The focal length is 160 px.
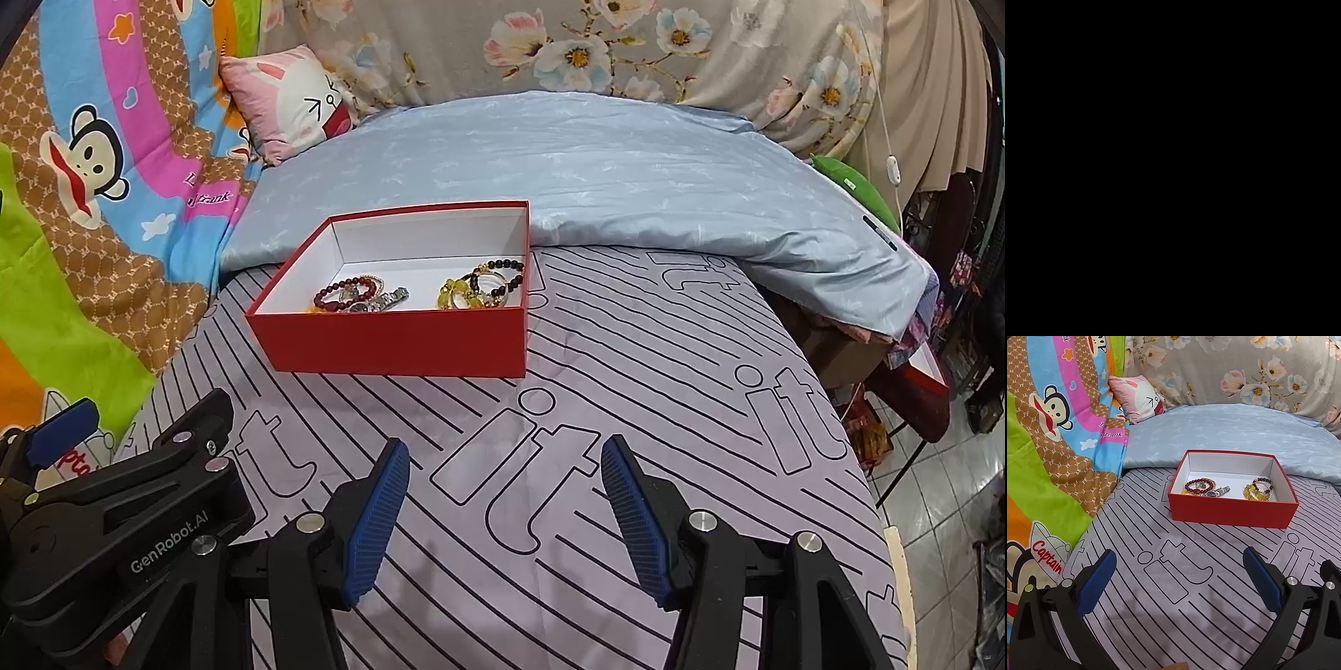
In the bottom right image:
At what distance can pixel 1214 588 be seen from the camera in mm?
196

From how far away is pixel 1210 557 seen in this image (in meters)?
0.235

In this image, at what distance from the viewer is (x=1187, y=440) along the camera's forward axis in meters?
0.508

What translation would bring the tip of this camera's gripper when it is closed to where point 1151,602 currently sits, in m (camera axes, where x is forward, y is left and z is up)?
(0.061, 0.036, -0.107)

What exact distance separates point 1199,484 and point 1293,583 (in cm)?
33.1

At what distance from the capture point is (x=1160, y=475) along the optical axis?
1.418 feet

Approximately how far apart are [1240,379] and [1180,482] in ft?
3.213

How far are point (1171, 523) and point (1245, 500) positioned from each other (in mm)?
142

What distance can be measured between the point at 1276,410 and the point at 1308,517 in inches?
40.03

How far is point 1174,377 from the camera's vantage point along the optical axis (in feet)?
2.736

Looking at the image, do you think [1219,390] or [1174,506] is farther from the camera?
[1219,390]

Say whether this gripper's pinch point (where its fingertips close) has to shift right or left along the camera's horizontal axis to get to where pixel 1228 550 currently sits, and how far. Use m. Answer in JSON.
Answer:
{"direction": "right", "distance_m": 0.086}

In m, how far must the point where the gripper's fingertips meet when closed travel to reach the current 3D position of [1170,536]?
0.149

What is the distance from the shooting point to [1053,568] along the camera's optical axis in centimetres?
22.4

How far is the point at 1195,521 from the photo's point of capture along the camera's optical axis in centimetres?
29.0

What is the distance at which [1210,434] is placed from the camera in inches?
21.14

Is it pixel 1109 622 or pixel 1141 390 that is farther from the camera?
pixel 1141 390

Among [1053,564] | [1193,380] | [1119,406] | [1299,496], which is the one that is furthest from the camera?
[1193,380]

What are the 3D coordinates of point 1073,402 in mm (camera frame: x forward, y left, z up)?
(403, 370, 365)

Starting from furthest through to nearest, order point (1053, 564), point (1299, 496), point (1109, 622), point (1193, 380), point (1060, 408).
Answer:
point (1193, 380)
point (1060, 408)
point (1299, 496)
point (1053, 564)
point (1109, 622)

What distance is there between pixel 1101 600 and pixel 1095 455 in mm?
421

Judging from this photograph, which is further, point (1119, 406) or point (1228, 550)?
point (1119, 406)

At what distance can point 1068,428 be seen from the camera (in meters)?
0.389

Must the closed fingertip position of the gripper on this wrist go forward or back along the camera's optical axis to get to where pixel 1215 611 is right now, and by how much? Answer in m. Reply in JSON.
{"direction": "forward", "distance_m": 0.040}

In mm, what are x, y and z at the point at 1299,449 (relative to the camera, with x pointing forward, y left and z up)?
(420, -462, 196)

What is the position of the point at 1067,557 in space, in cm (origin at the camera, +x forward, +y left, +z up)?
(26.5, 22.5, -11.6)

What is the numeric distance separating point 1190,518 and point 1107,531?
168mm
